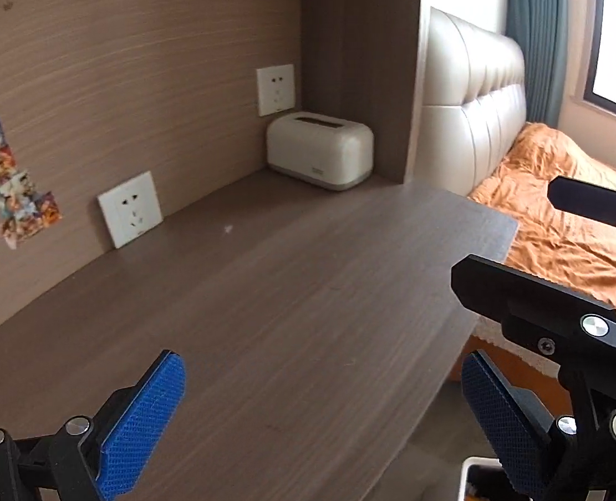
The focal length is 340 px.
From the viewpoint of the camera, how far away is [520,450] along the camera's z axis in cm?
6.5

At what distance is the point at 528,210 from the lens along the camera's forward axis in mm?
1007

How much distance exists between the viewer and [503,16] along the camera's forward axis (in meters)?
1.523

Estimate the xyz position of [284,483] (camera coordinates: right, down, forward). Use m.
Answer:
(-0.018, 0.169, 0.206)

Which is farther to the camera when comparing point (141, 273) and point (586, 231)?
point (586, 231)

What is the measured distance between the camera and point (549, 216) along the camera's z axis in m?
0.989

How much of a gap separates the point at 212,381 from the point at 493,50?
4.412ft

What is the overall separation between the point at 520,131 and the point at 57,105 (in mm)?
2014

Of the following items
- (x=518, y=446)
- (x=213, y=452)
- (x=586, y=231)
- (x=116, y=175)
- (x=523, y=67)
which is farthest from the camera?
(x=523, y=67)

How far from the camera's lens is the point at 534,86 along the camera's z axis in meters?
1.711

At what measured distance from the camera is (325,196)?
529 mm

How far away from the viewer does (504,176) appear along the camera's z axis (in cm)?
122.0

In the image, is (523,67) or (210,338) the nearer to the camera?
(210,338)

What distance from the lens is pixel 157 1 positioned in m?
0.325

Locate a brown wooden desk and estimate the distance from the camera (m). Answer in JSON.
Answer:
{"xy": [263, 312], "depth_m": 0.343}

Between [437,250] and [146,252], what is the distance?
0.387 meters

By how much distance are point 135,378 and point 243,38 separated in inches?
19.36

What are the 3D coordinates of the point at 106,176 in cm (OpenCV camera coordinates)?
(-26.9, -10.0, 39.0)
